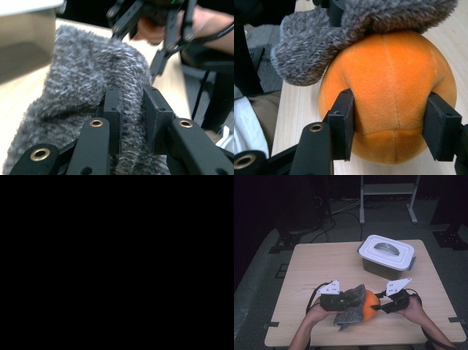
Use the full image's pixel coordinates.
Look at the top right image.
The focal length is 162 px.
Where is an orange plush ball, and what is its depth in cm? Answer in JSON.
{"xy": [388, 89], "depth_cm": 8.4}
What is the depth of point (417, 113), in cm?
8.6
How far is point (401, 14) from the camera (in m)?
0.102
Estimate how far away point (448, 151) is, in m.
0.075
